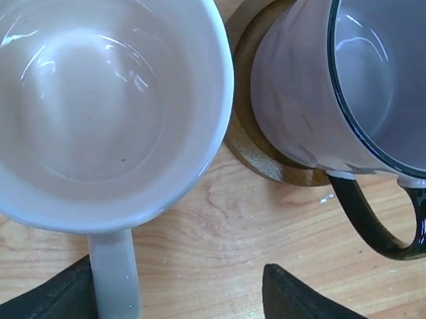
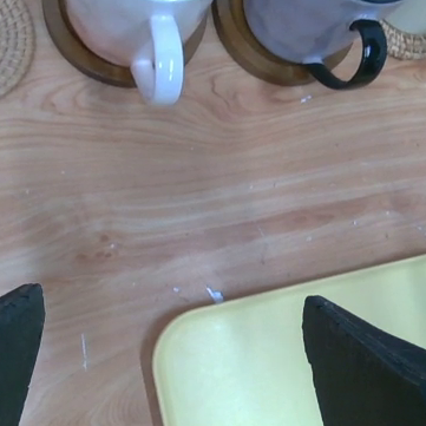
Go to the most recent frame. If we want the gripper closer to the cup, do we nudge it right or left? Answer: Left.
